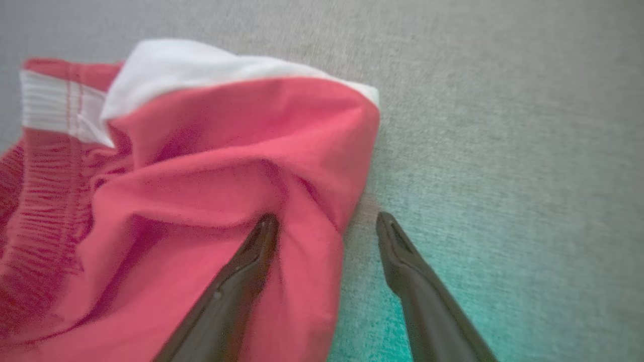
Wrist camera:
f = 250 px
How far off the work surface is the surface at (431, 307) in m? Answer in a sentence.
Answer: Relative to the work surface, the height of the surface at (431, 307) is 0.035 m.
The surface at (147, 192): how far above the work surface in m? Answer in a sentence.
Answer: Measured up from the work surface, the surface at (147, 192) is at 0.030 m.
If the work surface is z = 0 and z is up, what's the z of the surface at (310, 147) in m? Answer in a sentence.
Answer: The surface at (310, 147) is 0.037 m above the work surface.
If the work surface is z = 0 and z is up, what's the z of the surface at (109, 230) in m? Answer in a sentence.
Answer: The surface at (109, 230) is 0.031 m above the work surface.
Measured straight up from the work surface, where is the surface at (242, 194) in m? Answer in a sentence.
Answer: The surface at (242, 194) is 0.022 m above the work surface.
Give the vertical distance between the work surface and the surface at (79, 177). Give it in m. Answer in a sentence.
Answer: Measured up from the work surface, the surface at (79, 177) is at 0.032 m.
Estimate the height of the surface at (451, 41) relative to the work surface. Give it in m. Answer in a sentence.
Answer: Relative to the work surface, the height of the surface at (451, 41) is 0.000 m.
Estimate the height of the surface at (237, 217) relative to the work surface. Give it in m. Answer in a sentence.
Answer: The surface at (237, 217) is 0.018 m above the work surface.
